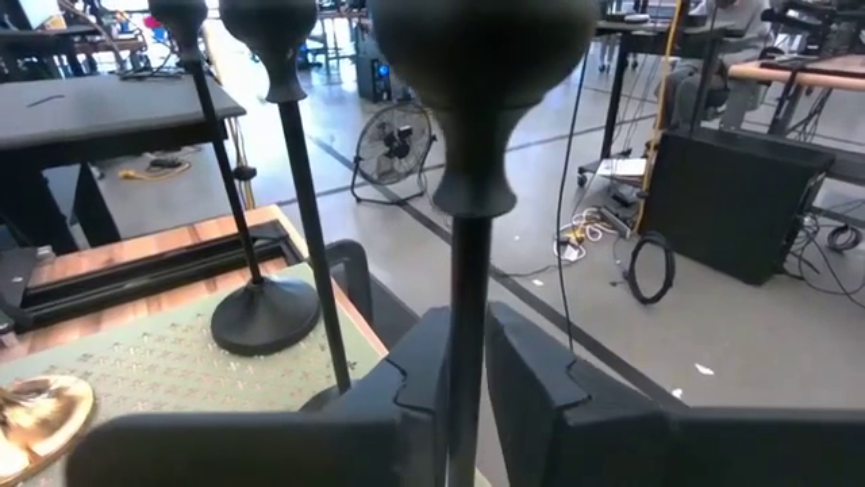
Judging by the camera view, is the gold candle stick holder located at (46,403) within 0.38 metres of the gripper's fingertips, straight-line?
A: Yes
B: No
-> A
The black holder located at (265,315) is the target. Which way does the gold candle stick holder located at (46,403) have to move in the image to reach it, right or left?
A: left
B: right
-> B
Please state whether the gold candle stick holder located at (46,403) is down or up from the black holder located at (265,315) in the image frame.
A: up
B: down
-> B
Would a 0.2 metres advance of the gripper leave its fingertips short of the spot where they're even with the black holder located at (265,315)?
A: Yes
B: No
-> B
